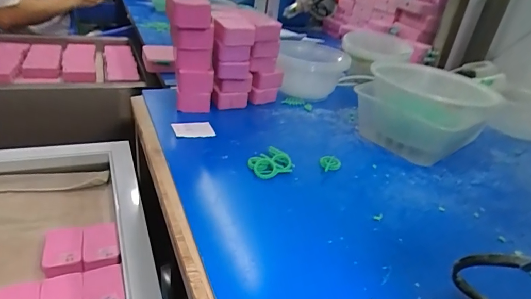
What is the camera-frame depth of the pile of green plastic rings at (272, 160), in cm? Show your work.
Edges: (249, 168), (289, 156)
Actual size across the view ≈ 4.7 cm
Size in pixels = √((289 - 249)² + (168 - 156)²) = 42 px
Focal length ≈ 370 px
Distance = focal length × actual size / size in pixels = 370 × 4.7 / 42 = 41.4 cm
